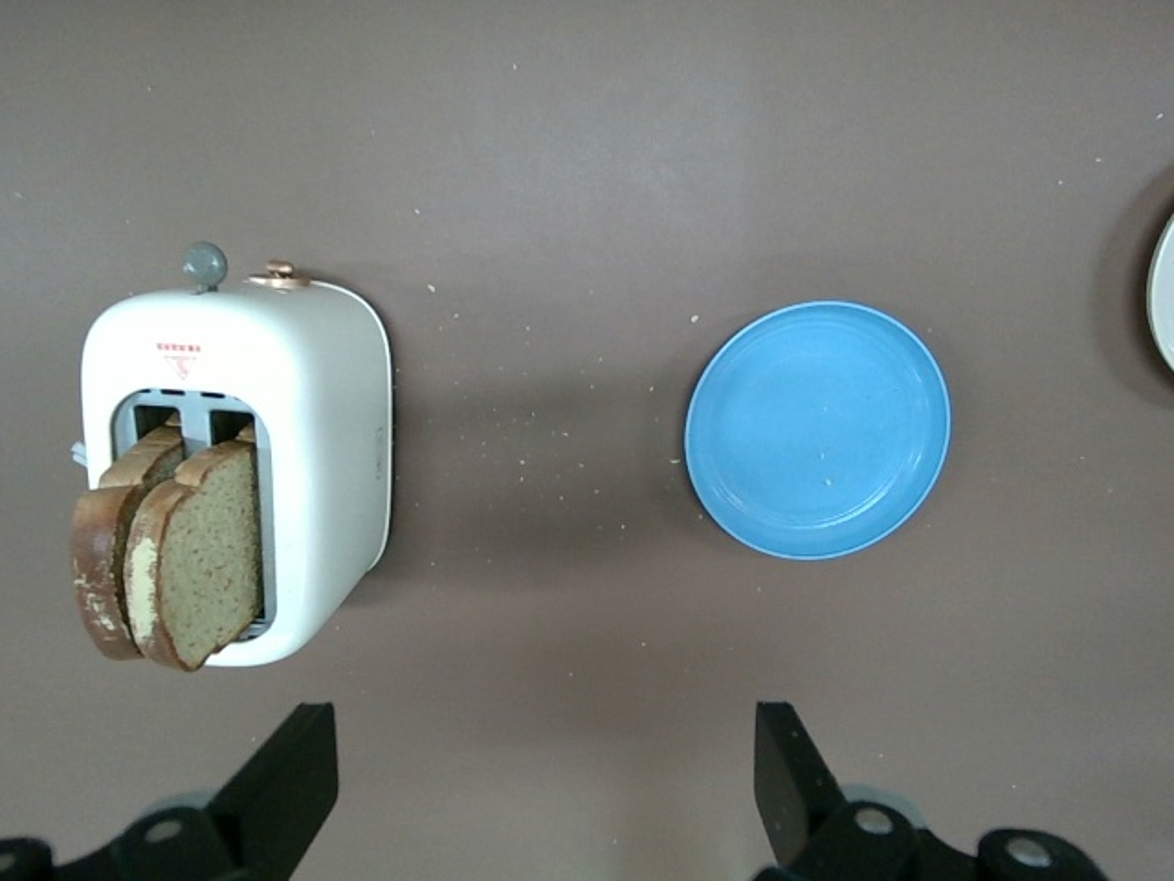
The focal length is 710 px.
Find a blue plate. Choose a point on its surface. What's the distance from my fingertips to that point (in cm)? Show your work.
Where the fingertips would meet: at (548, 717), depth ~ 16.4 cm
Blue plate: at (817, 426), depth ~ 54.6 cm
Ahead = object depth - fingertip depth = 54.6 - 16.4 = 38.2 cm
Right of the fingertips ~ 18.3 cm
Down from the fingertips ~ -7.9 cm
Straight-line distance = sqrt(ahead**2 + right**2 + down**2) = sqrt(38.2**2 + 18.3**2 + (-7.9)**2) = 43.1 cm
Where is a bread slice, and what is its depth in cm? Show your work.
Location: (193, 542)
Edge pixels: (188, 458), (196, 669)
Span in pixels = sqrt((196 - 188)**2 + (669 - 458)**2) = 211 px
Physical span ~ 11.1 cm
Distance = focal length * physical span / span in pixels = 710 * 11.1 / 211 = 37.4 cm
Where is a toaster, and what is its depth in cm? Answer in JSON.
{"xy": [283, 349], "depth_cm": 38.5}
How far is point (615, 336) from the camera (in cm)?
53.6
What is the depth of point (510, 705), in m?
0.617
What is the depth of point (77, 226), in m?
0.518
